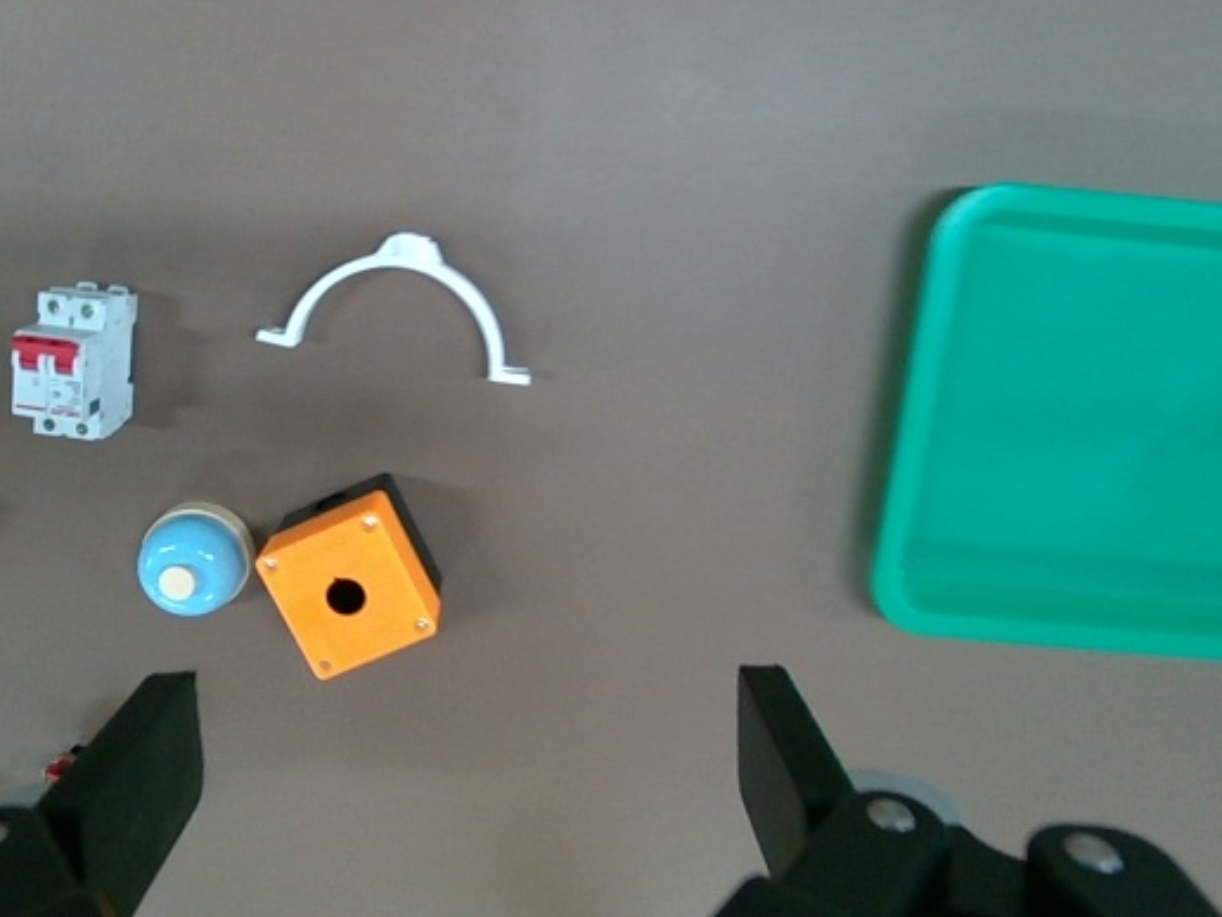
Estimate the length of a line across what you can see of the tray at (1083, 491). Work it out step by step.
Real size: about 26.3 cm
Edge pixels: (1074, 644), (1114, 196)
Size in pixels = sqrt((1114 - 1074)^2 + (644 - 196)^2) = 450 px
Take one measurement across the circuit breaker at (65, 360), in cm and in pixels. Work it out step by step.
Real size: about 6.4 cm
Edge pixels: (12, 359), (130, 362)
Size in pixels = sqrt((130 - 12)^2 + (362 - 359)^2) = 118 px
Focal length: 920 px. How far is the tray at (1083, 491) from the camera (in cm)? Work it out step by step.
Distance = focal length * real size / size in pixels = 920 * 26.3 / 450 = 53.8 cm
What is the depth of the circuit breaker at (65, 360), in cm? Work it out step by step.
Distance = focal length * real size / size in pixels = 920 * 6.4 / 118 = 49.9 cm
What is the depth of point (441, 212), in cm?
51.3
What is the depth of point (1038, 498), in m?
0.55
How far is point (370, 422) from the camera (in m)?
0.54
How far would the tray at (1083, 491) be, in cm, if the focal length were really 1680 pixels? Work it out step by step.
Distance = focal length * real size / size in pixels = 1680 * 26.3 / 450 = 98.2 cm
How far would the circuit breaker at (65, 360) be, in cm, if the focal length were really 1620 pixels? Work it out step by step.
Distance = focal length * real size / size in pixels = 1620 * 6.4 / 118 = 87.9 cm
